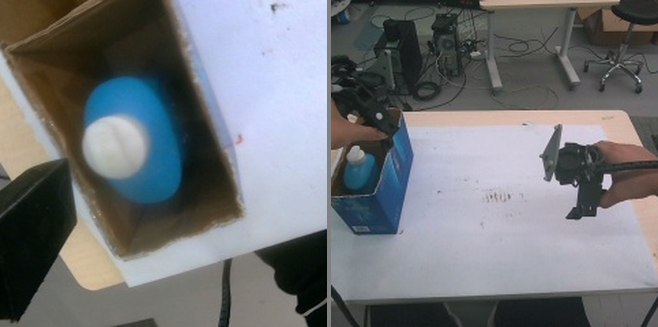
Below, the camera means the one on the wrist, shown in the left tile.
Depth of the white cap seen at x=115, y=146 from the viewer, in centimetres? 14 centimetres
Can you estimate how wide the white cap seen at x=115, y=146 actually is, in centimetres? 3 centimetres
